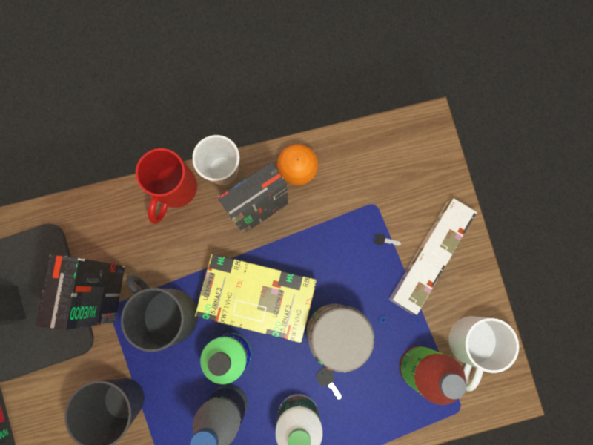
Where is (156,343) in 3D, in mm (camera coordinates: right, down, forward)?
(-214, 184, 800)

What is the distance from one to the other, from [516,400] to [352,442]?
0.267m

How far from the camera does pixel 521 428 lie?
4.827 ft

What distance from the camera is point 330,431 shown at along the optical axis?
817 mm

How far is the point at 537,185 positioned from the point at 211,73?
1.046 m

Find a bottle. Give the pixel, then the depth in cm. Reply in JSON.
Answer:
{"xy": [225, 358], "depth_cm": 70.0}

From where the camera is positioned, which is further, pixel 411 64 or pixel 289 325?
pixel 411 64

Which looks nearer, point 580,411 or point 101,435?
point 101,435

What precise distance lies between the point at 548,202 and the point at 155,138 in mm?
1194

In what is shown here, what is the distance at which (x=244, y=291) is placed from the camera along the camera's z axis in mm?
785

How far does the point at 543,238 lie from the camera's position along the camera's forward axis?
154.6cm

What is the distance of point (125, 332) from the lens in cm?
72.8

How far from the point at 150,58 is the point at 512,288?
129.1 cm

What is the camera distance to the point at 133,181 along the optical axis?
2.857 feet

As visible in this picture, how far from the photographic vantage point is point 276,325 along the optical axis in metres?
0.779

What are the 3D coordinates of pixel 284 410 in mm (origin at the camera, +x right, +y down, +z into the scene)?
(-17, 266, 741)

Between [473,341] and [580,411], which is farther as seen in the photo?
[580,411]

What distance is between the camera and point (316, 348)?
0.689 metres
